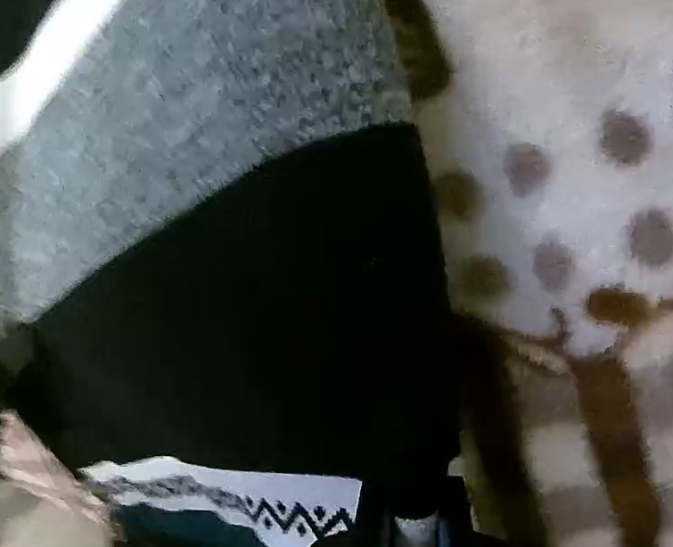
### Please tell me the depth of the spot at pixel (627, 62) as seen from the camera.
Around 72 mm.

### Report the depth value at the spot at pixel (234, 278).
Maybe 125 mm.

### Please tell me the depth of the spot at pixel (521, 202) as seen from the camera.
Depth: 91 mm.

### What's the distance from my viewpoint to the spot at pixel (539, 36)?
Close to 79 mm.

